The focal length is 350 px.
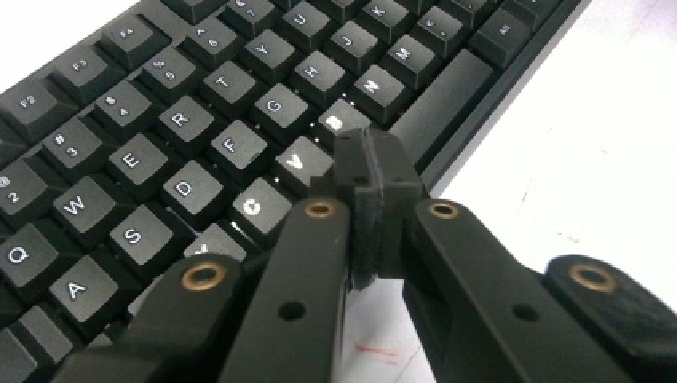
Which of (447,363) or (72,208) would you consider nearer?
(447,363)

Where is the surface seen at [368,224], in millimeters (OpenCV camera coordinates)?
(7, 7, 79)

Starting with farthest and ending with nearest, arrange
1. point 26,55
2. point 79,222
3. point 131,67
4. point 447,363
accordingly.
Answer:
point 26,55 → point 131,67 → point 79,222 → point 447,363

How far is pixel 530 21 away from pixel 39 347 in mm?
190

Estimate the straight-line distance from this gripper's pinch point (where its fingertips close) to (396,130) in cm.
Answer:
2.2

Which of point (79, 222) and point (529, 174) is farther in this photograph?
point (529, 174)

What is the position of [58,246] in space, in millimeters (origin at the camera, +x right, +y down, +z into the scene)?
(-77, 15, 95)

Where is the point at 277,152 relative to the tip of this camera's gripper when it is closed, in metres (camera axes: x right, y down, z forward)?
(-0.024, -0.008, 0.004)

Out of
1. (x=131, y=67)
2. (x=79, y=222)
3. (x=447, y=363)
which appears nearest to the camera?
(x=447, y=363)

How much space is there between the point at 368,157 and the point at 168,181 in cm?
6.0

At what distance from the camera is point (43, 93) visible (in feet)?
0.360

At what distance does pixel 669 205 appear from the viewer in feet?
0.418

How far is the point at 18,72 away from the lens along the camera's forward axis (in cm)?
13.7

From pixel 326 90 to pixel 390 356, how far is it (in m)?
0.088

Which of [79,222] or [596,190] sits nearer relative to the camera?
[79,222]

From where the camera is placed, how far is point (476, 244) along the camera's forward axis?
0.202 ft

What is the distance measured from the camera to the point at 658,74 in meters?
0.150

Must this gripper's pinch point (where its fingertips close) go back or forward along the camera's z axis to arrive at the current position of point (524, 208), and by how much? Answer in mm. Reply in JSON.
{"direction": "forward", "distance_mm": 18}

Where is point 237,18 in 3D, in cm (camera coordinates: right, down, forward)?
(-3.7, -6.3, 12.5)

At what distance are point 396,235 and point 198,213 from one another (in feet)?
0.188

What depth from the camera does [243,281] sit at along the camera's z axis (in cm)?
6.0

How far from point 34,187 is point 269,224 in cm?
6.9

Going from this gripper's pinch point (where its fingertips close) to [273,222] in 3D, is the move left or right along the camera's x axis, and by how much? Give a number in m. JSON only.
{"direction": "left", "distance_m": 0.023}

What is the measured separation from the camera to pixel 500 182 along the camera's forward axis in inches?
5.07

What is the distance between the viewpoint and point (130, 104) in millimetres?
110

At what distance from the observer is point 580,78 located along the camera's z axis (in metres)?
0.148

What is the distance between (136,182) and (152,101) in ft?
0.094
